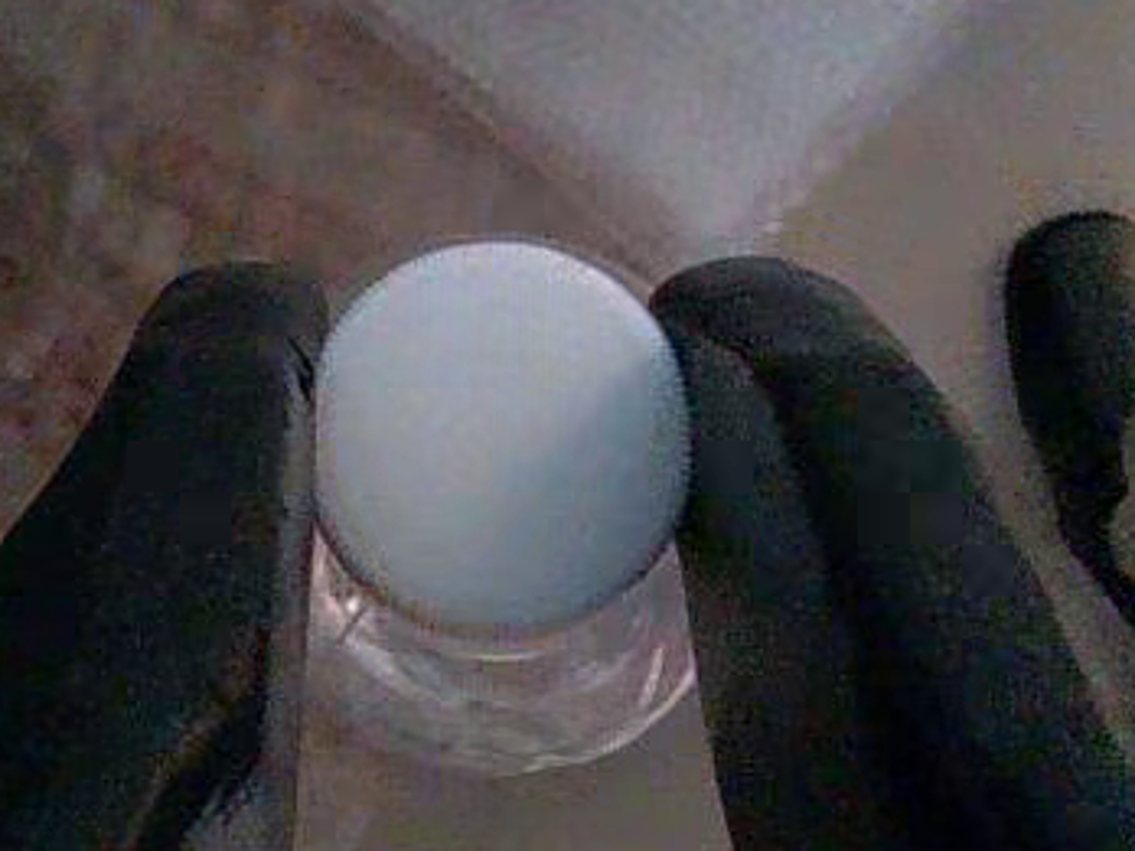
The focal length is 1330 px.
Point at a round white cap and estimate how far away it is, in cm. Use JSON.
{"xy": [500, 396], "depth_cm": 8.7}
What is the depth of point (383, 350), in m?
0.088
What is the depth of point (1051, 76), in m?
0.587
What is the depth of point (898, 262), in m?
0.611
